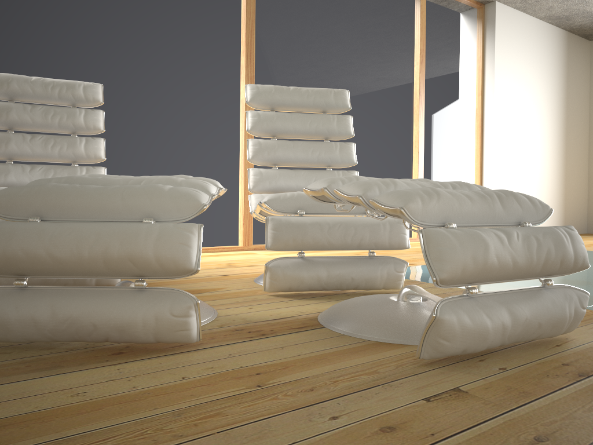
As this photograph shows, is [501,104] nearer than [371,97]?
No

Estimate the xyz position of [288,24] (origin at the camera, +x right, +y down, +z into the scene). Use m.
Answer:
(-0.06, -1.39, 3.92)

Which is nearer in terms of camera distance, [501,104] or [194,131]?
[194,131]

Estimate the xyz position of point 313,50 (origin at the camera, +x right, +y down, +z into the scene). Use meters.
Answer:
(0.13, -1.24, 4.06)

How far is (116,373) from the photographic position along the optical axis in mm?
1050

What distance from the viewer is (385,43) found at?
454 centimetres

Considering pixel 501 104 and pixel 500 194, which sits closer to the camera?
pixel 500 194

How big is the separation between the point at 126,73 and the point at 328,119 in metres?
1.39

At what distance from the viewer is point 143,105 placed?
3256 millimetres

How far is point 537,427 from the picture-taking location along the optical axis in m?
0.82

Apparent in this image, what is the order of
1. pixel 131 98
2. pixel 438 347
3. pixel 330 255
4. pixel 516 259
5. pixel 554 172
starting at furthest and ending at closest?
pixel 554 172 → pixel 330 255 → pixel 131 98 → pixel 516 259 → pixel 438 347

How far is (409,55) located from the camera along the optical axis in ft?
15.5

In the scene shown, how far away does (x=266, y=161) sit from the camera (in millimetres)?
2550

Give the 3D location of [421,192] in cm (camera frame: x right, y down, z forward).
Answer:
(30, -4, 124)

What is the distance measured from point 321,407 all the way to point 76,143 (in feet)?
6.79

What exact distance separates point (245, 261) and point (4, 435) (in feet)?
7.52

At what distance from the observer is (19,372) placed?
1050mm

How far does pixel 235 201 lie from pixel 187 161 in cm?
46

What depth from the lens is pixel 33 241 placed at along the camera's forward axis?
117 centimetres

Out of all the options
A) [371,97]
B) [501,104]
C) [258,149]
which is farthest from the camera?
[501,104]

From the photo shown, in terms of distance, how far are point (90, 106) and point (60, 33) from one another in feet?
2.03

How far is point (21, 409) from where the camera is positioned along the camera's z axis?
0.86 m

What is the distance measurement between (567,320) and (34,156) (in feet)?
7.58
